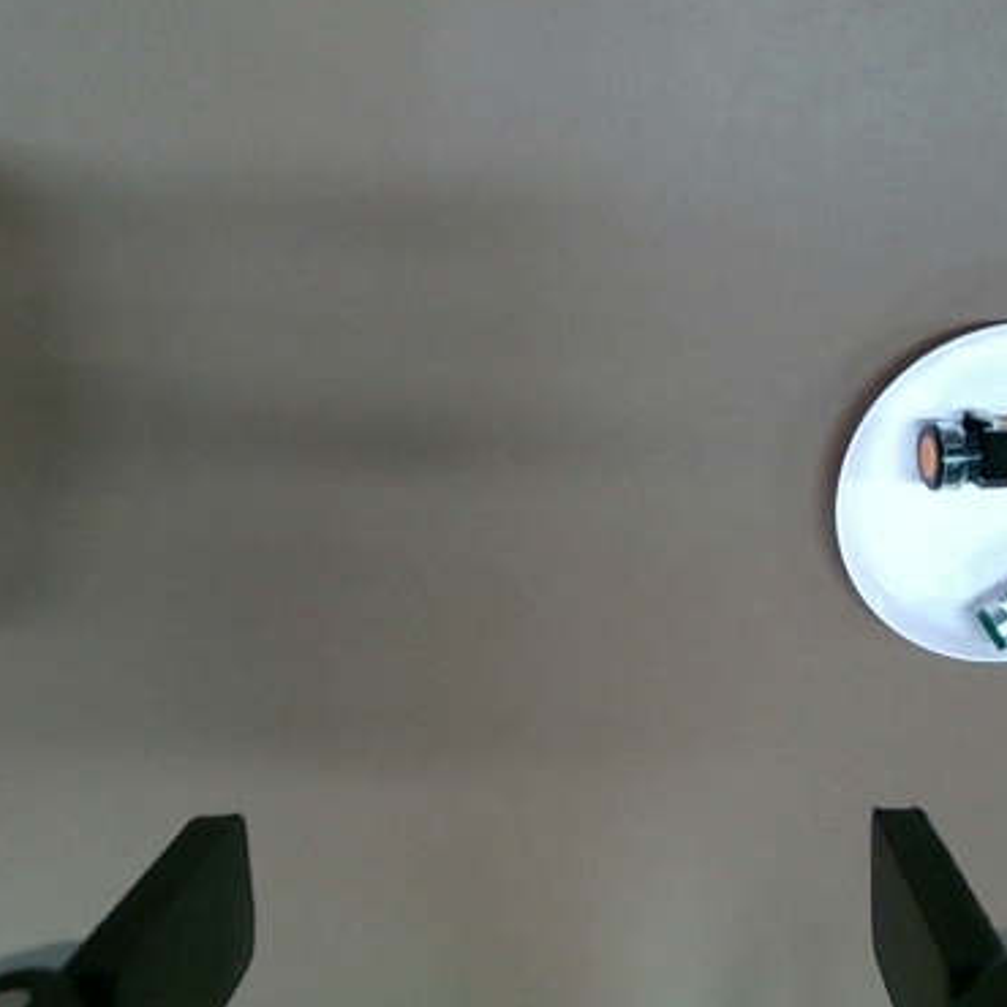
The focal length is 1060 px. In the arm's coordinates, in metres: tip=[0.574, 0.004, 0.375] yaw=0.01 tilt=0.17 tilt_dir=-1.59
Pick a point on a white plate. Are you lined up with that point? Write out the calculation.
White plate: pixel (937, 548)
Spot straight below the gripper: (604, 352)
Gap right in the picture ≈ 0.176 m
Gap up in the picture ≈ -0.106 m
Picture right, in the arm's axes = (cos(yaw), sin(yaw)) = (cos(0.01), sin(0.01)) = (1.000, 0.010)
Picture up, in the arm's axes = (-sin(yaw), cos(yaw)) = (-0.010, 1.000)
Move = gap right · picture right + gap up · picture up = 0.176 · (1.000, 0.010) + (-0.106) · (-0.010, 1.000) = (0.177, -0.104) m
Target = tip + move = (0.574, 0.004) + (0.177, -0.104) = (0.751, -0.100) m
Distance to move = √(0.177² + (-0.104)²) = 0.205 m
Lined up (within 0.02 m)? 0.205 ≥ 0.02, so no
